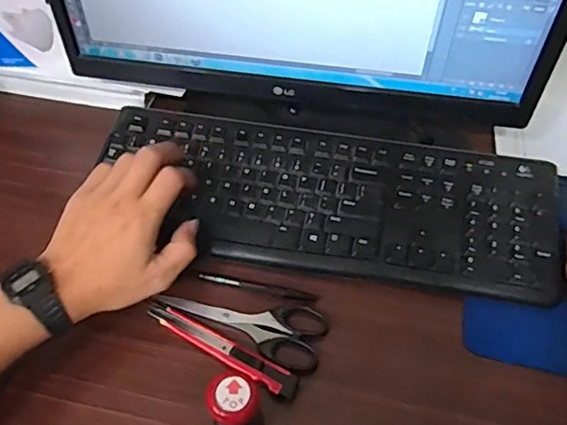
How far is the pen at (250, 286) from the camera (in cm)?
48.4
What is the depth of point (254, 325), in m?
0.459
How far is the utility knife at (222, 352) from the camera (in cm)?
44.8
